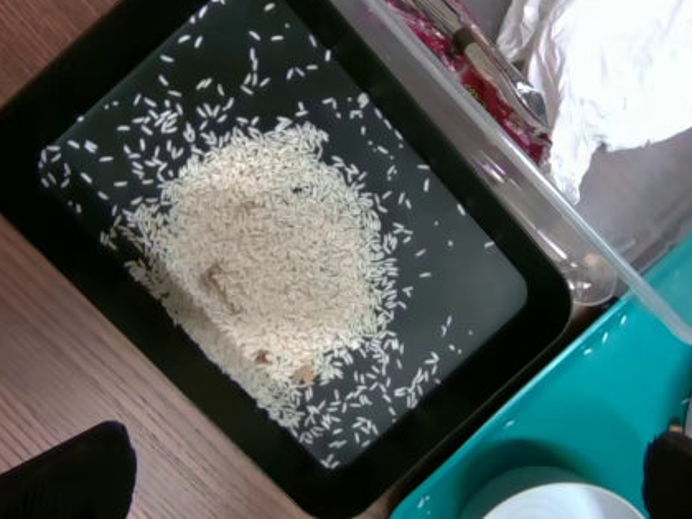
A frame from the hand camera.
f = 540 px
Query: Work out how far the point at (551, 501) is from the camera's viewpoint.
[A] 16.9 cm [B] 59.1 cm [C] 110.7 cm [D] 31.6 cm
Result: D
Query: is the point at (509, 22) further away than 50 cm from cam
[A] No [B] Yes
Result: A
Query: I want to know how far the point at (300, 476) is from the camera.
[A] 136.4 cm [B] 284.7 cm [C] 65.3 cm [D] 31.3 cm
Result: D
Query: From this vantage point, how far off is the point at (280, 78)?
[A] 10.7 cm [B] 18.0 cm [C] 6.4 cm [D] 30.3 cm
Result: D
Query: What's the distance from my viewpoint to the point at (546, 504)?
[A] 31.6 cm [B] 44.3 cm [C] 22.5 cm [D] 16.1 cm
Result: A
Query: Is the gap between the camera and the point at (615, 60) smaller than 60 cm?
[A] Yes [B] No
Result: A
